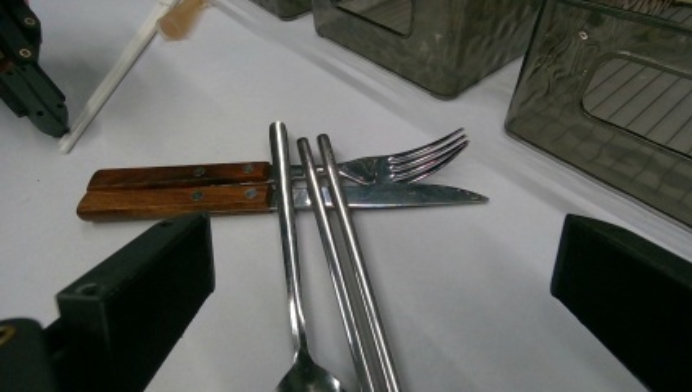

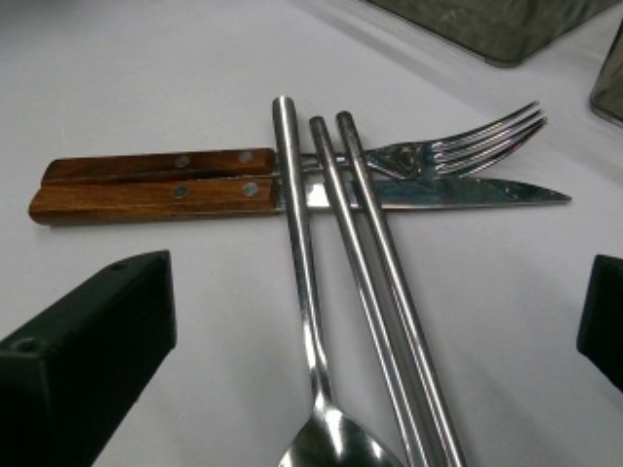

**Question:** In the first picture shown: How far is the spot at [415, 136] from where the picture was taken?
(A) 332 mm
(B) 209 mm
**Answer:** (B)

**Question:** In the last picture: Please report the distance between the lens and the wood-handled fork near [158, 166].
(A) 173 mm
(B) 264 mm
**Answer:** (A)

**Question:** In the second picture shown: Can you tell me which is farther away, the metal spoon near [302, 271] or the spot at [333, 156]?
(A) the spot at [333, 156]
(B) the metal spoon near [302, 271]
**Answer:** (A)

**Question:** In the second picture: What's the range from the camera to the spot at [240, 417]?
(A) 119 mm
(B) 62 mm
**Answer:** (A)

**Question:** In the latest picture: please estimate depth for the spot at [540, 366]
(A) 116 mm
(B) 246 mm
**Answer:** (A)

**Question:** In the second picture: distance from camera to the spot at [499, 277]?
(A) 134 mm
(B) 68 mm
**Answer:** (A)

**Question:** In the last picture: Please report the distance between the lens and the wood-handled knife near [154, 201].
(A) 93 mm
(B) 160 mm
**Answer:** (B)

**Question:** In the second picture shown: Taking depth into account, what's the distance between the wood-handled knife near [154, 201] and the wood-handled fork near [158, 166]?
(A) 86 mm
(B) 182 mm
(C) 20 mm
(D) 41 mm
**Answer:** (C)

